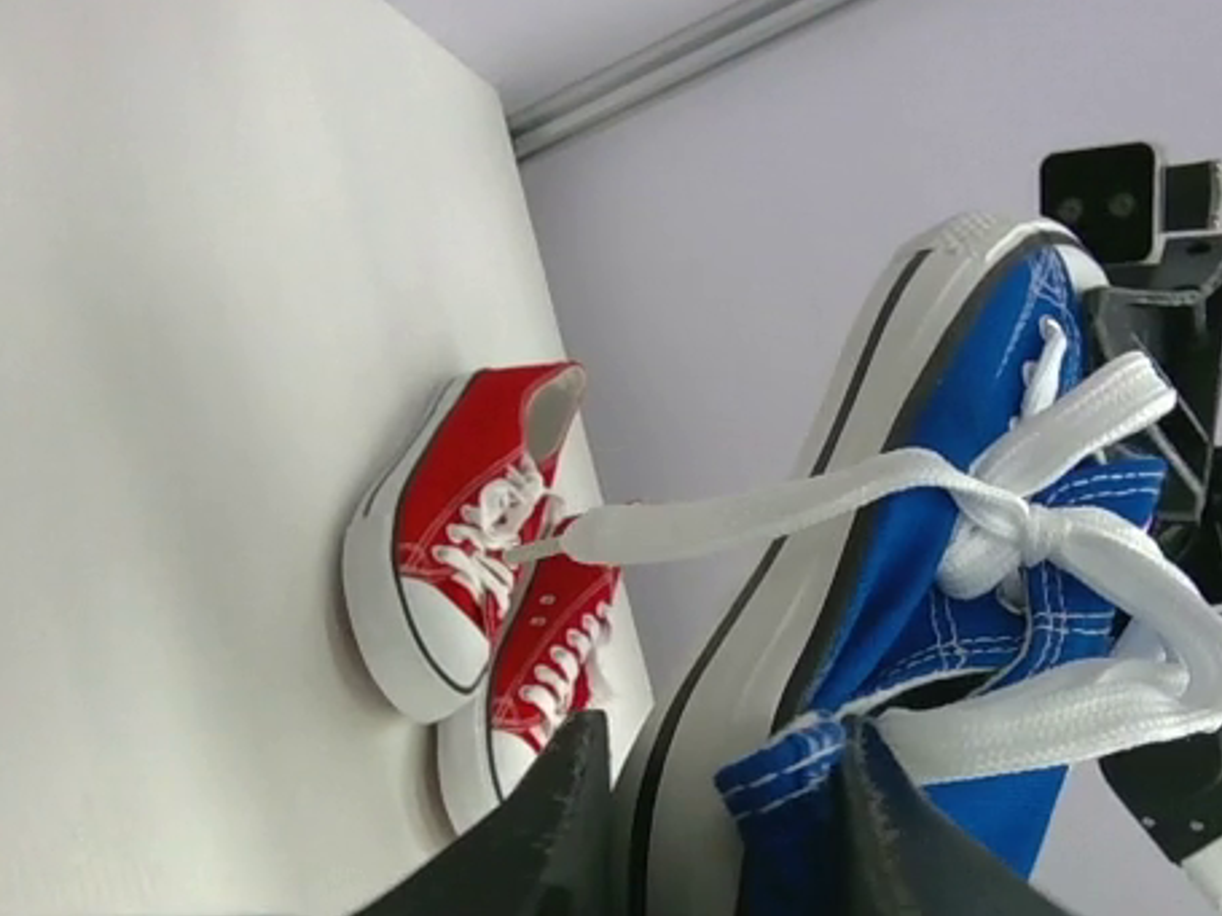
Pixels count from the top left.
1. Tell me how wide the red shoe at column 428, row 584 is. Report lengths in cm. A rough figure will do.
The red shoe at column 428, row 584: about 7 cm.
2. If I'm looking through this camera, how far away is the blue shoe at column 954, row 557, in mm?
Maybe 166 mm.
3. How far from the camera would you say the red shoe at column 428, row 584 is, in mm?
Roughly 497 mm from the viewpoint.
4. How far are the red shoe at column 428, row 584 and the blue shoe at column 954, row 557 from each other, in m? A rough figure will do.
Just about 0.38 m.
